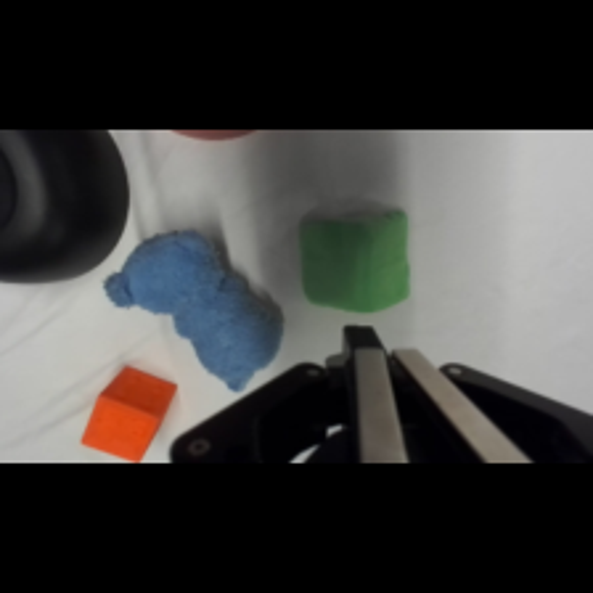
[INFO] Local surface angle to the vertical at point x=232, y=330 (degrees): 65
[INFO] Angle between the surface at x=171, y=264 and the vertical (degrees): 65
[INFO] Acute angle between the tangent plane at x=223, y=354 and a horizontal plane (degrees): 17
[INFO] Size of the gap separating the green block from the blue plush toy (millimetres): 30
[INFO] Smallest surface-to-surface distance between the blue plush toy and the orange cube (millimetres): 63
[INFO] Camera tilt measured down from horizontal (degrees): 74
